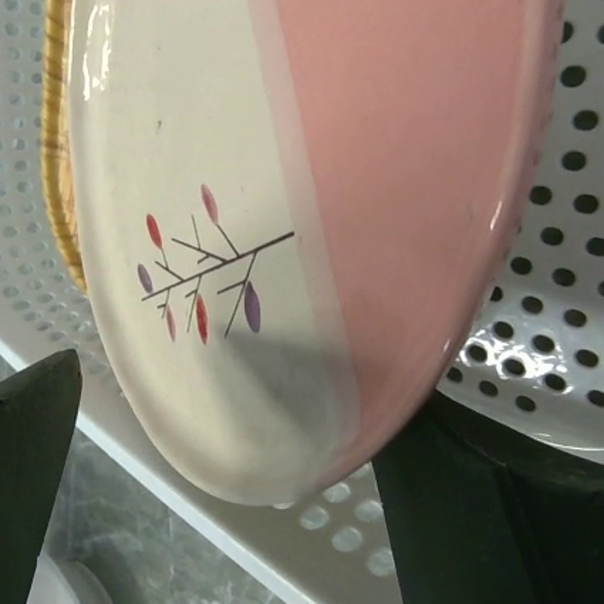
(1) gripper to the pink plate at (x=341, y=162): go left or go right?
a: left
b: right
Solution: b: right
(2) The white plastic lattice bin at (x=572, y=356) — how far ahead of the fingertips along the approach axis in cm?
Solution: 1.0 cm
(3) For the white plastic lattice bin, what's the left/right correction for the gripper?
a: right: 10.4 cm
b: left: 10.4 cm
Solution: a: right: 10.4 cm
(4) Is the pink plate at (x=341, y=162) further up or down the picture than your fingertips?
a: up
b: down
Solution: a: up
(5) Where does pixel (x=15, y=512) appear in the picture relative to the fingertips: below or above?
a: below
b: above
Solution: a: below
